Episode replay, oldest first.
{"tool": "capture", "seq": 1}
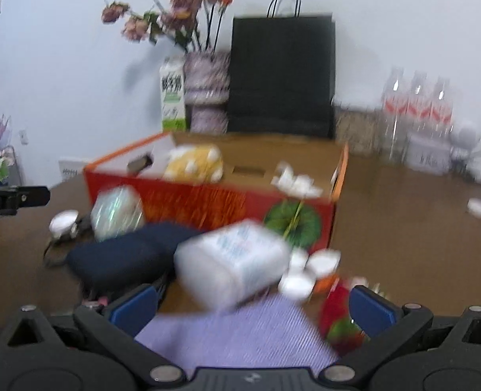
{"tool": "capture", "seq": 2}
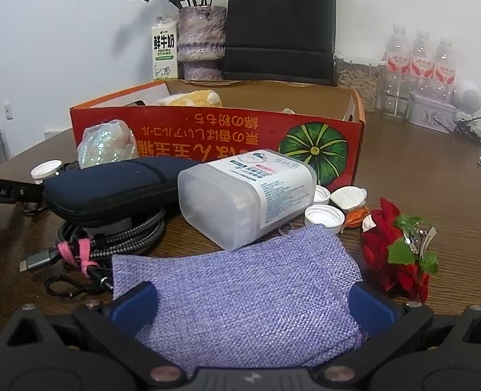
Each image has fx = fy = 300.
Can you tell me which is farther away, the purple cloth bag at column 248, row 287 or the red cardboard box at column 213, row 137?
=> The red cardboard box
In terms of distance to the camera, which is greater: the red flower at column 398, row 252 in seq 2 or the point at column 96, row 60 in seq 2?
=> The point at column 96, row 60 in seq 2
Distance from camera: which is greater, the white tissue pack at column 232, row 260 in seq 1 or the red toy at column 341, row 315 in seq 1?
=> The white tissue pack
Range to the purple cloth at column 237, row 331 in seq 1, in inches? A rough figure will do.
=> 8 in
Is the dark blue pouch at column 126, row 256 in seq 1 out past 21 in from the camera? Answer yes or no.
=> No
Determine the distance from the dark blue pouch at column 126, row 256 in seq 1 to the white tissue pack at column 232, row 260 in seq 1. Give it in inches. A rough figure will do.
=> 4 in
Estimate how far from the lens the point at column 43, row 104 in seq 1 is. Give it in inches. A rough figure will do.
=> 47 in
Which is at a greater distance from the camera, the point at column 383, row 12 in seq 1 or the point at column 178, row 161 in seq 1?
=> The point at column 383, row 12 in seq 1
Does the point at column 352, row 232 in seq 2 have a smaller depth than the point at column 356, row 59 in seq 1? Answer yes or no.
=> Yes
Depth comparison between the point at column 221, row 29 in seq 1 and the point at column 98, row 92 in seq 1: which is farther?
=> The point at column 98, row 92 in seq 1
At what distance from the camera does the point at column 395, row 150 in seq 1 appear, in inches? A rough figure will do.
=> 23 in
